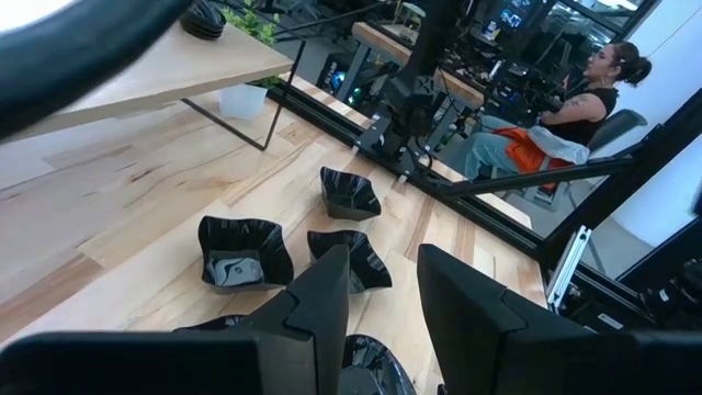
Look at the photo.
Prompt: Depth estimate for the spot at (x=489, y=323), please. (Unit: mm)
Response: 63 mm, roughly.

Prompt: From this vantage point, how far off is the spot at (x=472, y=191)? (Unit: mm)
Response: Somewhere near 679 mm.

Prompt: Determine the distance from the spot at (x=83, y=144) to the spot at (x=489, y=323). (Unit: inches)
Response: I'd say 20 in.

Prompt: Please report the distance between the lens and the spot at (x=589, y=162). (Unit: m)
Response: 0.59 m from the camera.

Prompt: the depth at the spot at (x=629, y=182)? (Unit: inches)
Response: Close to 23 in.

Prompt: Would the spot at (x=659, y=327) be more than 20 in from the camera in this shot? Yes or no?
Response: yes

